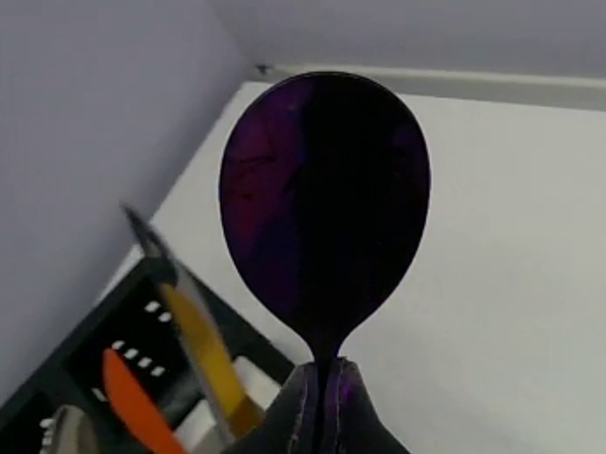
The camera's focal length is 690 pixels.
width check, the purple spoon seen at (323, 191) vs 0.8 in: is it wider yes
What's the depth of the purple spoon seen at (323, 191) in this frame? 125 mm
